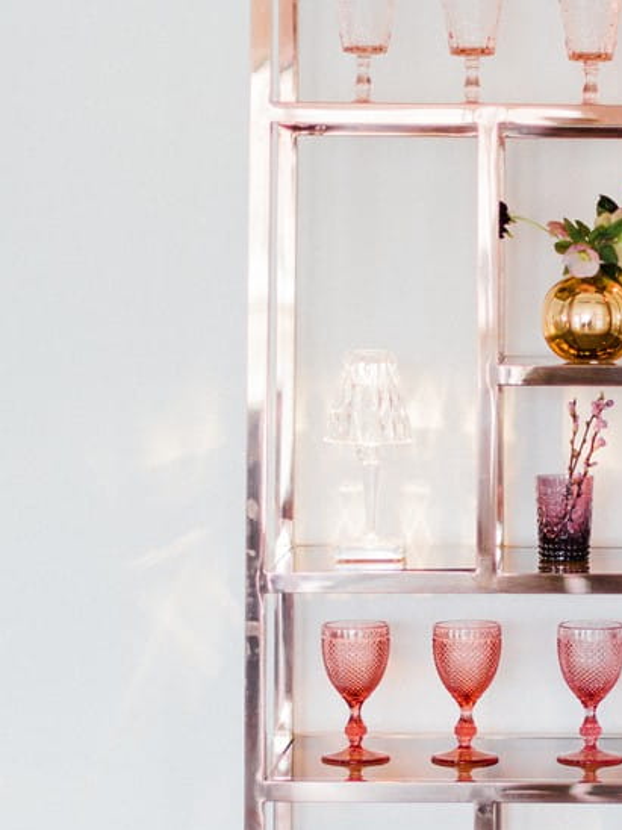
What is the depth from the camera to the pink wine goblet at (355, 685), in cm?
253.1
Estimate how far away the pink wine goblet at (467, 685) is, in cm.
254.1
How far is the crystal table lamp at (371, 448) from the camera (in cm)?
253.9
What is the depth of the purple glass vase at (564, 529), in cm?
248.4
